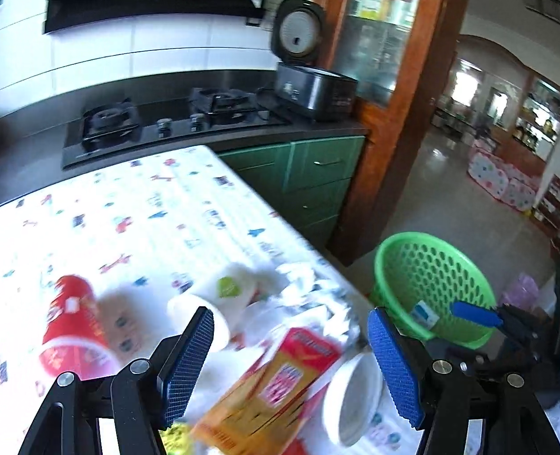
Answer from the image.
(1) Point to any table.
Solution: (119, 216)
